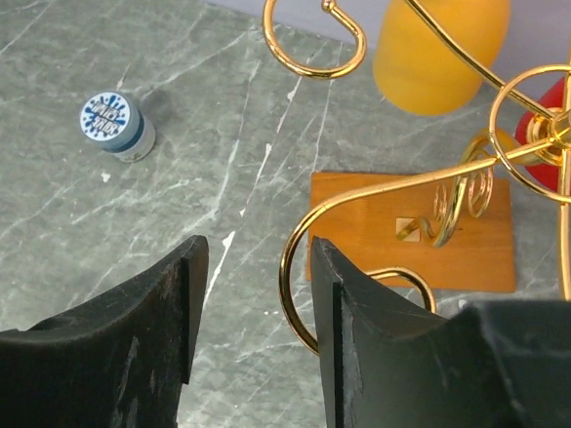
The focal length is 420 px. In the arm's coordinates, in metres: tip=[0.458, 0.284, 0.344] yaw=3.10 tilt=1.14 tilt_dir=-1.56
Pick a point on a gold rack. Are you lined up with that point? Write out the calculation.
Gold rack: pixel (570, 125)
Where the gripper would land, going straight down: (303, 287)
Error right in the image ≈ 0.113 m
Error up in the image ≈ 0.043 m
Image right, in the arm's axes = (cos(yaw), sin(yaw)) = (cos(3.10), sin(3.10)) = (-0.999, 0.042)
Image up, in the arm's axes = (-sin(yaw), cos(yaw)) = (-0.042, -0.999)
Move = error right × image right + error up × image up = 0.113 × (-0.999, 0.042) + 0.043 × (-0.042, -0.999) = (-0.115, -0.038) m
Goal = tip + move = (0.458, 0.284) + (-0.115, -0.038) = (0.343, 0.246) m
Length of the move = √((-0.115)² + (-0.038)²) = 0.121 m
Lined up (within 0.02 m)? 0.121 ≥ 0.02, so no
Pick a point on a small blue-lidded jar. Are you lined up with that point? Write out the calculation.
Small blue-lidded jar: pixel (116, 126)
Where the gripper would land, going straight down: (303, 287)
Error right in the image ≈ -0.198 m
Error up in the image ≈ 0.169 m
Image right, in the arm's axes = (cos(yaw), sin(yaw)) = (cos(3.10), sin(3.10)) = (-0.999, 0.042)
Image up, in the arm's axes = (-sin(yaw), cos(yaw)) = (-0.042, -0.999)
Move = error right × image right + error up × image up = -0.198 × (-0.999, 0.042) + 0.169 × (-0.042, -0.999) = (0.191, -0.177) m
Goal = tip + move = (0.458, 0.284) + (0.191, -0.177) = (0.649, 0.107) m
Length of the move = √(0.191² + (-0.177)²) = 0.260 m
Lined up (within 0.02 m)? 0.260 ≥ 0.02, so no
